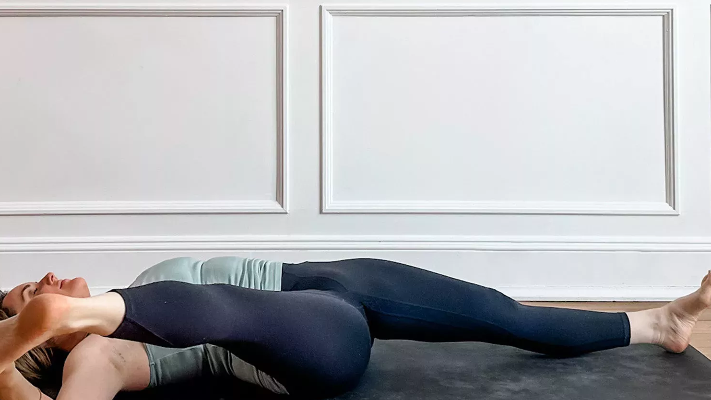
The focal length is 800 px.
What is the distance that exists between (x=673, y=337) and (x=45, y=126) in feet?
6.28

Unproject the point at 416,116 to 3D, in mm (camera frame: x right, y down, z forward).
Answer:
(193, -268, 2595)

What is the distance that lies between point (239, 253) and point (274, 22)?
750 millimetres

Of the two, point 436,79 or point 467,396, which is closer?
point 467,396

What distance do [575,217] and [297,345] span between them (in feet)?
4.88

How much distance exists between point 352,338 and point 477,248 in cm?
120

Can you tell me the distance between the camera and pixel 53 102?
2.51m

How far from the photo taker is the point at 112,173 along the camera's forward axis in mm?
2536

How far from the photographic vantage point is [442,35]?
259 centimetres

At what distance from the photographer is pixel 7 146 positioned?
2503 mm

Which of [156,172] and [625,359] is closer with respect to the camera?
[625,359]

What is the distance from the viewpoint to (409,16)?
259cm

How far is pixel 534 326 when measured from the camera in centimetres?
176

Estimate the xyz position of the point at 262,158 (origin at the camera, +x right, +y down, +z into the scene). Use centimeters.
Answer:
(-30, -13, 257)

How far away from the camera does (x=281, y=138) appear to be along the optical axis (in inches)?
101

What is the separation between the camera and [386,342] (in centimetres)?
203

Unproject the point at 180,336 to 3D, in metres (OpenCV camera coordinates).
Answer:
(-0.27, 0.21, 1.22)

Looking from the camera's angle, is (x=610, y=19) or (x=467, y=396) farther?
(x=610, y=19)

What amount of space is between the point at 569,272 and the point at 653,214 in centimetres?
33

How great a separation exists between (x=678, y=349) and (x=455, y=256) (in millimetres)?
830

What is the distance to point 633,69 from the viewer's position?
2623 millimetres
